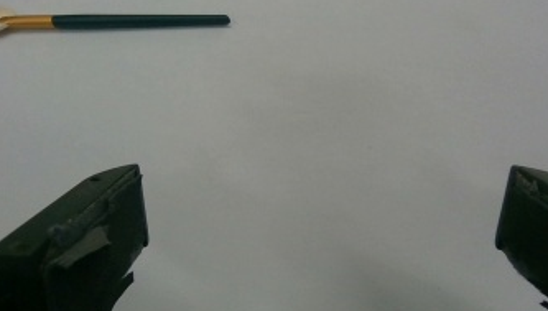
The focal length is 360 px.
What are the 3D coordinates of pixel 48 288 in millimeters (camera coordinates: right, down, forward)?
(-37, 22, 59)

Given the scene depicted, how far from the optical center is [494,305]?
0.130 metres

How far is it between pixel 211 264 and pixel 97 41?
15.5 centimetres

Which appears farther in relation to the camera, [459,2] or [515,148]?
[459,2]

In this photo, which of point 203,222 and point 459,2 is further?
point 459,2

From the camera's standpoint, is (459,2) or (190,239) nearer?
(190,239)

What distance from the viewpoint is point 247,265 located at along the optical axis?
14.8cm

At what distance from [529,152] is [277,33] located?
0.142m

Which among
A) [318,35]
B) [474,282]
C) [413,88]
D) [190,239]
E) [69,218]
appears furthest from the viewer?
[318,35]

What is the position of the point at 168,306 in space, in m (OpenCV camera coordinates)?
(-0.042, 0.061, 0.144)

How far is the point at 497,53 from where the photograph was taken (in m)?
0.186

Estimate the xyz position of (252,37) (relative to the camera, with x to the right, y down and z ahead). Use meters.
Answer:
(-0.012, -0.069, 0.209)

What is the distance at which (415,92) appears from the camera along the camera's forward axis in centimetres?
17.9

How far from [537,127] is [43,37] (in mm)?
279

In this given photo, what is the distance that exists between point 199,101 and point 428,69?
12.1 cm

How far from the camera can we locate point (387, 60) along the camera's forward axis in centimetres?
19.1

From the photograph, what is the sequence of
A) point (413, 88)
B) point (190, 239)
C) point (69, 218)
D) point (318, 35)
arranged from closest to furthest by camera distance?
1. point (69, 218)
2. point (190, 239)
3. point (413, 88)
4. point (318, 35)

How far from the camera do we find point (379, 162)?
164mm

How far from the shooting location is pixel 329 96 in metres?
0.183

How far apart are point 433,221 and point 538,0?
0.154 meters

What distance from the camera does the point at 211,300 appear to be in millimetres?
143

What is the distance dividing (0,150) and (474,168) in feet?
0.763

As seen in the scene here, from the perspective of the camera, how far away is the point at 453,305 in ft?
0.433
